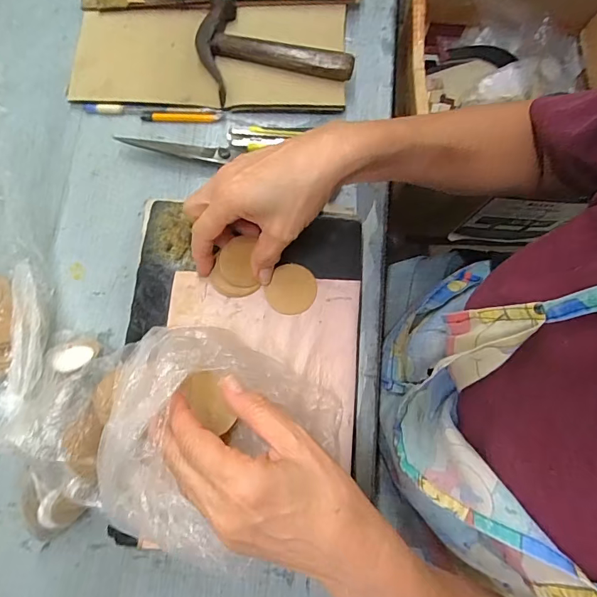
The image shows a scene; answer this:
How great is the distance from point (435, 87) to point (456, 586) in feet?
2.177

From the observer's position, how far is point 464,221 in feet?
1.990

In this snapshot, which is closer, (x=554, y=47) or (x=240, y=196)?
(x=240, y=196)

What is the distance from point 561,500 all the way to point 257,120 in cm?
42.7

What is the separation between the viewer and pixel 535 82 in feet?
2.089

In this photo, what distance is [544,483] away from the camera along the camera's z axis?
0.252 metres

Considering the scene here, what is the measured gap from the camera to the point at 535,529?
0.822 ft

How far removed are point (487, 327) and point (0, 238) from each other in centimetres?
45.4

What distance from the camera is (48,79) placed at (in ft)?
1.513

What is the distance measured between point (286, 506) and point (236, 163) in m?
0.239

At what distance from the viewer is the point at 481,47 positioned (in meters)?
0.652

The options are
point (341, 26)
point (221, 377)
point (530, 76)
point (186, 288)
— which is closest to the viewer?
point (221, 377)

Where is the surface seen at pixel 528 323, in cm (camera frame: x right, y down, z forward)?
(14.1, 1.5, 26.4)

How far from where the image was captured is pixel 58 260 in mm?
418

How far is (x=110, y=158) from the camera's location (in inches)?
17.64

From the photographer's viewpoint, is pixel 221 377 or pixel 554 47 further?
pixel 554 47

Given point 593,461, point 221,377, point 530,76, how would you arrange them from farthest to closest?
1. point 530,76
2. point 221,377
3. point 593,461

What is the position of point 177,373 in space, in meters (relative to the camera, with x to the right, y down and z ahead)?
(-0.075, 0.047, 0.263)

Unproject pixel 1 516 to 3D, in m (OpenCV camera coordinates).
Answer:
(-0.259, 0.190, 0.370)

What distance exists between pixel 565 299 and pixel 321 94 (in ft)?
1.085

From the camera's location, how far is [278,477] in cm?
24.0

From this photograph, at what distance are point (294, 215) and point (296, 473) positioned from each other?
181 mm

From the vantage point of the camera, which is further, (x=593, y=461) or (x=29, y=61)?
(x=29, y=61)
